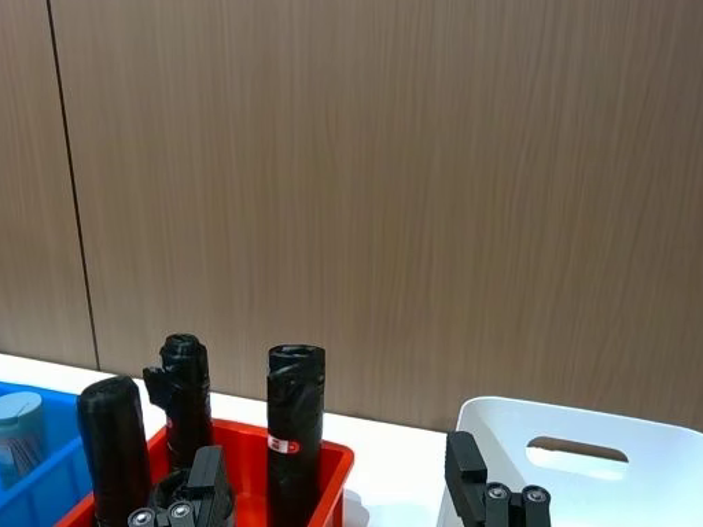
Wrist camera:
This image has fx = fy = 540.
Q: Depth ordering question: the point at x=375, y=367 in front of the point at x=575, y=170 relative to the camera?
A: Nope
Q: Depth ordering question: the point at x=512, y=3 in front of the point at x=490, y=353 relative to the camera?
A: Yep
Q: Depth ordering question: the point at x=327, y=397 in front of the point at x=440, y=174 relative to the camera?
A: Nope
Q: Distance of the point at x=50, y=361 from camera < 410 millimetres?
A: Nope
